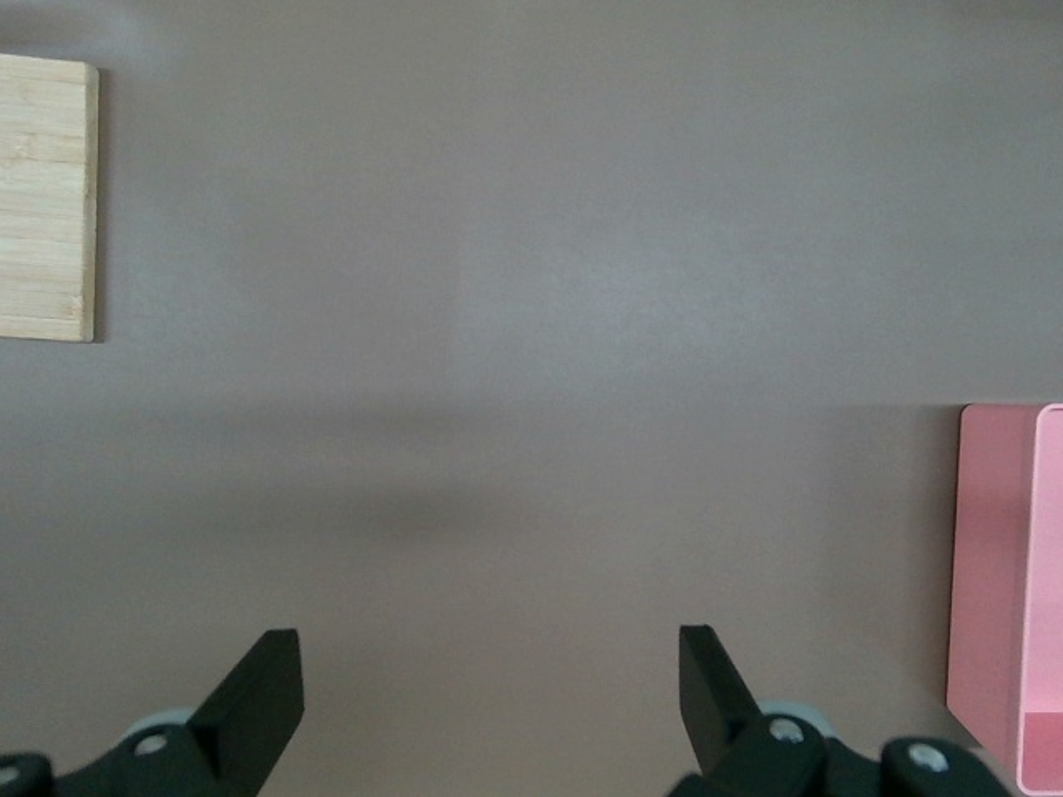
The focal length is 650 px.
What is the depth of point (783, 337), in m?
0.584
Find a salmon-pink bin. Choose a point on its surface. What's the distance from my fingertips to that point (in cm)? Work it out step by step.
Where the fingertips would meet: at (493, 635), depth ≈ 16.4 cm
Salmon-pink bin: at (995, 583), depth ≈ 53.9 cm
Ahead = object depth − fingertip depth = 53.9 − 16.4 = 37.5 cm
Right of the fingertips ≈ 40.0 cm
Down from the fingertips ≈ 9.5 cm
Distance = √(ahead² + right² + down²) = √(37.5² + 40.0² + 9.5²) = 55.6 cm
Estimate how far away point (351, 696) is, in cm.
60.3
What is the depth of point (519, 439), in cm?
58.7
